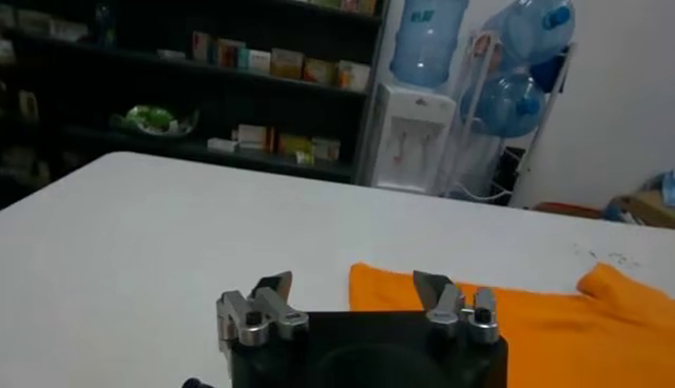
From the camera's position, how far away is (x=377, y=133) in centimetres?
158.0

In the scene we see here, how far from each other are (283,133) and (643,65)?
1.90 metres

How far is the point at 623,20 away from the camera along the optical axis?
1.68 metres

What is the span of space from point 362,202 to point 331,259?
0.617 ft

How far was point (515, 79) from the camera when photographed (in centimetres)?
151.4

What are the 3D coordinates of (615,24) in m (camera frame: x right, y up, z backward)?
(1.351, 0.848, -1.688)

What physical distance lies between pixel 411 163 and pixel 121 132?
4.451ft

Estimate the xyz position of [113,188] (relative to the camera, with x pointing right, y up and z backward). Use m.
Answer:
(-0.344, 0.014, -0.520)

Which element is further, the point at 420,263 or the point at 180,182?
the point at 180,182

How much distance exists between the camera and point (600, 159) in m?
1.99

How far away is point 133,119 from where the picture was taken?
153.6cm

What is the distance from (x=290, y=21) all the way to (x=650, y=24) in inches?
69.32

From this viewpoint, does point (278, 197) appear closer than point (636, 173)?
Yes

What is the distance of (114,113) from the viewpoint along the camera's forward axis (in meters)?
1.71

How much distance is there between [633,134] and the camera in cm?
193.0

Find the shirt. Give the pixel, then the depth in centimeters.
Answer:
(548,317), 40.4 centimeters

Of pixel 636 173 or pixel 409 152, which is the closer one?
pixel 409 152

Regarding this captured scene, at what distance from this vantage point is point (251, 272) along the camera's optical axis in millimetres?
399
